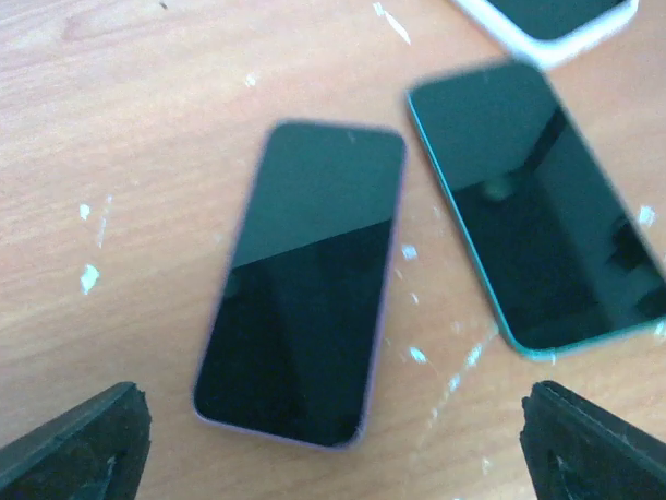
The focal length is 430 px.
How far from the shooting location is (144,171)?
22.3 cm

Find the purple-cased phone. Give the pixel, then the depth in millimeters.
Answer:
[306,280], 186 millimeters

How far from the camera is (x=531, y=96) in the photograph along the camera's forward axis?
8.53 inches

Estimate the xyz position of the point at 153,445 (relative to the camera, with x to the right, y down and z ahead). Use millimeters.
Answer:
(-72, 78, 168)

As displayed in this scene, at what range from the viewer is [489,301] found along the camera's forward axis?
18.4cm

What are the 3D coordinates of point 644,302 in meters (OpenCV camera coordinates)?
(0.128, 0.022, 0.174)

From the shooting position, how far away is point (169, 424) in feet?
0.564

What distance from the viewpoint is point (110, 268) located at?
0.202 metres

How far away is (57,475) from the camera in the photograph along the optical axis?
66 mm

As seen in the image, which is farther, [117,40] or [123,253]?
[117,40]

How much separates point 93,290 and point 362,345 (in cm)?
12.8

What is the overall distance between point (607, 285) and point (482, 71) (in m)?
0.124

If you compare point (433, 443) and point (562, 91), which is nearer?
point (433, 443)

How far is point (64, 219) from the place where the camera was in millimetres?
214

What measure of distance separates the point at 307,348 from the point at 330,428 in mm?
32

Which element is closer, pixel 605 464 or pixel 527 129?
pixel 605 464

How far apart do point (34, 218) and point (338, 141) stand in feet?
0.527

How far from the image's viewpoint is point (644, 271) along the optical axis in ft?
0.588
